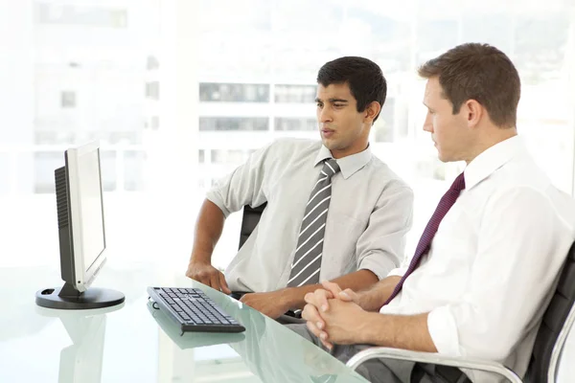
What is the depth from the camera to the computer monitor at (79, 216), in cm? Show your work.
Opposite edges: (68, 148), (96, 309)
Actual span across the line of sight ≈ 32.3 cm
Span in pixels = sqrt((96 - 68)^2 + (309 - 148)^2) = 163 px
Focal length ≈ 1390 px
Distance = focal length * actual span / span in pixels = 1390 * 32.3 / 163 = 275.4 cm
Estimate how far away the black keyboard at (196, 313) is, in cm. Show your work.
Opposite edges: (147, 289), (244, 330)
Actual span across the line of sight ≈ 20.2 cm
Span in pixels = sqrt((244 - 147)^2 + (330 - 289)^2) = 105 px
Distance = focal length * actual span / span in pixels = 1390 * 20.2 / 105 = 267.4 cm
